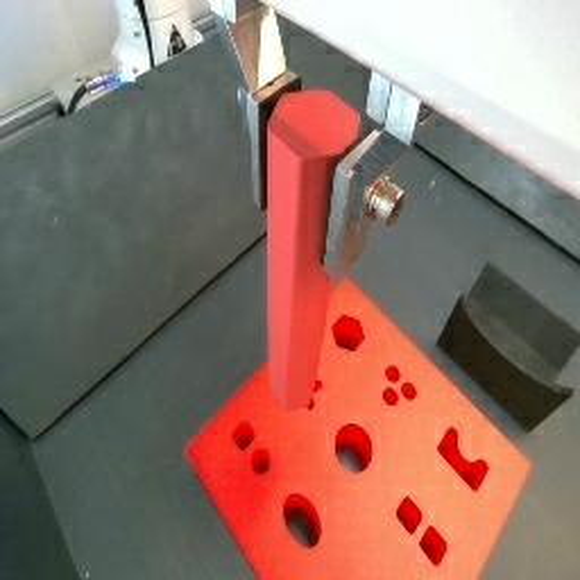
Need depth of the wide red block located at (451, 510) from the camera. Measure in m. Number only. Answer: 0.306
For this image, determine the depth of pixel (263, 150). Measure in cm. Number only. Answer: 14.1
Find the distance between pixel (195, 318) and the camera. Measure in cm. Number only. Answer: 45.7
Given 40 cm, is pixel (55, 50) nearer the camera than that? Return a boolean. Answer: False
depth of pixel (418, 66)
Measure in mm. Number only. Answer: 74
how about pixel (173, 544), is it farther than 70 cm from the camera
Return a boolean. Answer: False
